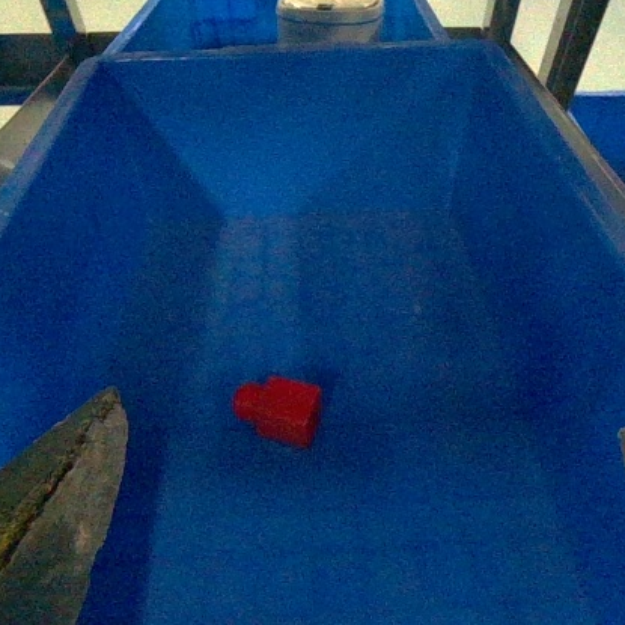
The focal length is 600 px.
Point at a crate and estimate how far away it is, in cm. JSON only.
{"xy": [193, 0], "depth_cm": 89.0}
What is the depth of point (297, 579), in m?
0.352
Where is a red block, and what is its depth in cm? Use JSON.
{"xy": [279, 410], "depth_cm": 40.2}
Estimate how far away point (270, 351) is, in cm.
48.8
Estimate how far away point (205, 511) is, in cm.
38.4
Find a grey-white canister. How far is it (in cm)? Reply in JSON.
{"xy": [330, 12], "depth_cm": 72.8}
